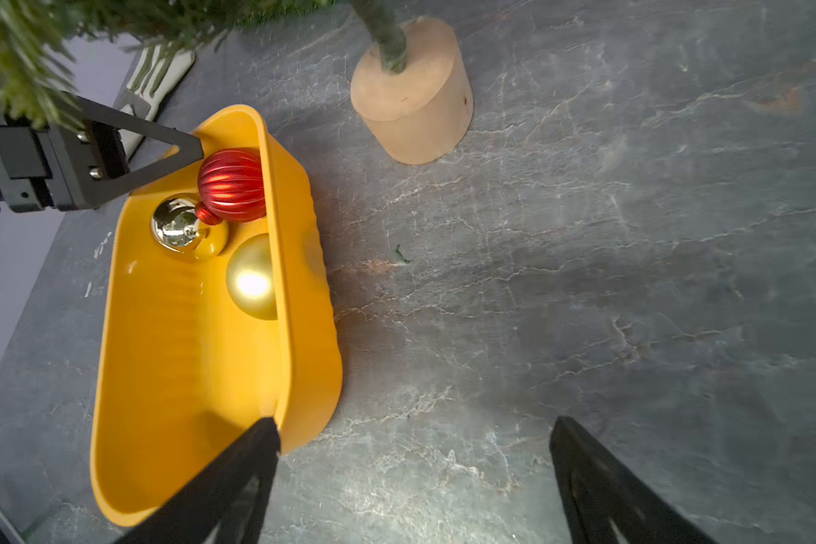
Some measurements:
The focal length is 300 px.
> How far should you strafe to line up with the red bauble? Answer in cm. No need to be exact. Spell it out.
left by fourteen centimetres
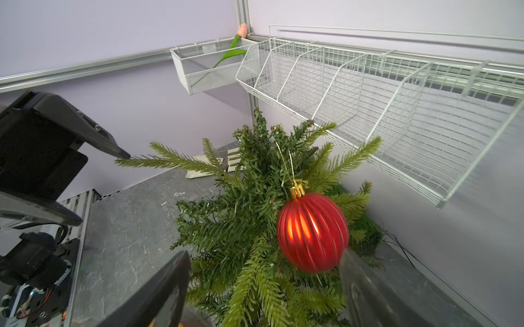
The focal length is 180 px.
> How far should you strafe to line up with the ribbed red ornament? Answer in cm. No need to be exact. Spell it out.
right by three centimetres
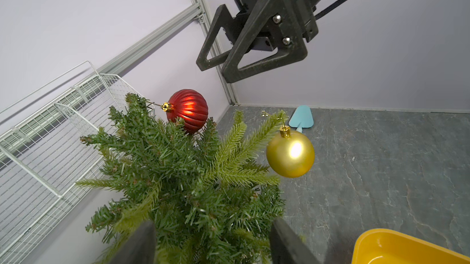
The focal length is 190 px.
> How far should you strafe to line up with the red bauble @ (186, 105)? Answer in cm. No need to be exact. Spell it out.
left by three centimetres
